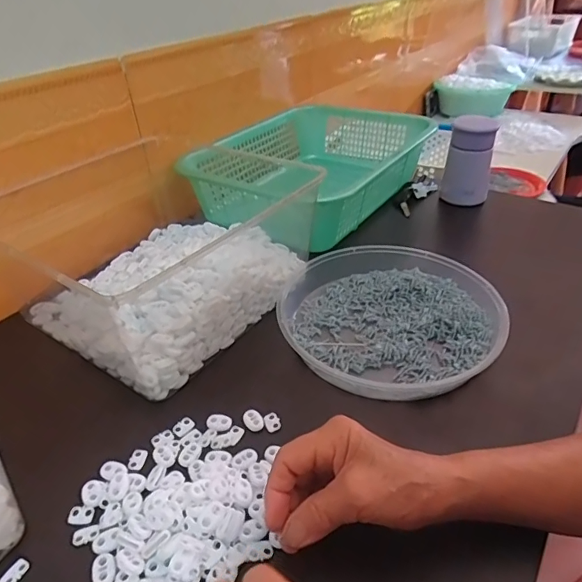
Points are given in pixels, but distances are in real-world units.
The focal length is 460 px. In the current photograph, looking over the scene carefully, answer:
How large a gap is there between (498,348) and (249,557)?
0.29 metres

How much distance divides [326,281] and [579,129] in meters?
1.14

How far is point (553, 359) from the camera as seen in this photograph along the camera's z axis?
447 millimetres

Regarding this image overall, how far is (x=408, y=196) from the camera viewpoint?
769mm

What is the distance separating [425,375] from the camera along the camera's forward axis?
0.45 meters

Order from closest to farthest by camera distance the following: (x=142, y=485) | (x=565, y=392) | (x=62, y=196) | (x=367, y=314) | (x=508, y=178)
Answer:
(x=142, y=485)
(x=565, y=392)
(x=367, y=314)
(x=62, y=196)
(x=508, y=178)

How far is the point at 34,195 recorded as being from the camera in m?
0.64

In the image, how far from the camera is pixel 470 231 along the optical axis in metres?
0.79

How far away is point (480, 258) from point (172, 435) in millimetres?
629

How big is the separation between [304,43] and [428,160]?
39.0 cm

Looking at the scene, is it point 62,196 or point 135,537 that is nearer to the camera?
point 135,537

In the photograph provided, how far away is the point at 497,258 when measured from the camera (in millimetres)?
808

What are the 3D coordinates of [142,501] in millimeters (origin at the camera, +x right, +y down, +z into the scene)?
(-113, 161, 351)

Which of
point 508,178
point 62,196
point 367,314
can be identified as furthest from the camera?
point 508,178

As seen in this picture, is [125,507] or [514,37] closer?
[125,507]

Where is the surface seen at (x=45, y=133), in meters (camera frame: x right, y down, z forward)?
(-0.292, -0.187, 0.548)

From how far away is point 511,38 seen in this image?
218.8cm

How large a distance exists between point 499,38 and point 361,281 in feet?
7.16

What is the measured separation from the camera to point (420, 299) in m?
0.54

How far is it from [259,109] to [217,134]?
0.10 meters

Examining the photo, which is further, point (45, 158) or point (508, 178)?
point (508, 178)

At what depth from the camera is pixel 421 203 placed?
78.1cm

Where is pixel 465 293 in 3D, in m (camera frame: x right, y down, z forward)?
(0.201, 0.003, 0.532)
